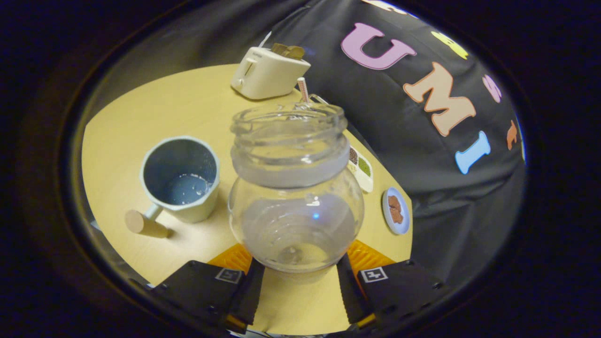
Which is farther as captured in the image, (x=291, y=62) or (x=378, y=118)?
(x=378, y=118)

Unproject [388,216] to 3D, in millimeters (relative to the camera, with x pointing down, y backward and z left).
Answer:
(140, -393, -251)

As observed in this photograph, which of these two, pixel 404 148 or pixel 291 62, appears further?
pixel 404 148

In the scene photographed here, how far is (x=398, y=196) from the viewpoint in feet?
1.601

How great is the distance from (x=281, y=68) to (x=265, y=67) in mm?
46

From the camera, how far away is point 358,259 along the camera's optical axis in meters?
0.091

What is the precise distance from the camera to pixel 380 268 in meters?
0.068

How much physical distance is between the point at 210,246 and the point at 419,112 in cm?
85.4

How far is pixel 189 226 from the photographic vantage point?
0.157 m

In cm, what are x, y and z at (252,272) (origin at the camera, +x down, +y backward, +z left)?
(7.3, -7.7, 3.3)

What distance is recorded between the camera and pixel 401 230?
40.1 centimetres

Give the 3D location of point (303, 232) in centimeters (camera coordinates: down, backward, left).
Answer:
(3.4, -7.4, 0.0)

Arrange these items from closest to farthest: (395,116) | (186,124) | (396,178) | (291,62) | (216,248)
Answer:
(216,248)
(186,124)
(291,62)
(395,116)
(396,178)

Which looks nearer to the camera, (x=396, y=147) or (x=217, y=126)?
(x=217, y=126)

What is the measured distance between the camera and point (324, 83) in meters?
0.627

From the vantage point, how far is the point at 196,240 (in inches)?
6.00

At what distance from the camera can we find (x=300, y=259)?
0.248 ft

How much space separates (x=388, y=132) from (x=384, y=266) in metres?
0.736

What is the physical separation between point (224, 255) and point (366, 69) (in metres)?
0.813

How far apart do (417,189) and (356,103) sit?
629 millimetres

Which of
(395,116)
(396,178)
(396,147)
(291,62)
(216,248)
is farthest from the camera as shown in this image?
(396,178)

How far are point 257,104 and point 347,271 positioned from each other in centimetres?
43.5

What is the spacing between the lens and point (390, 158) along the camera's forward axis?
2.317ft
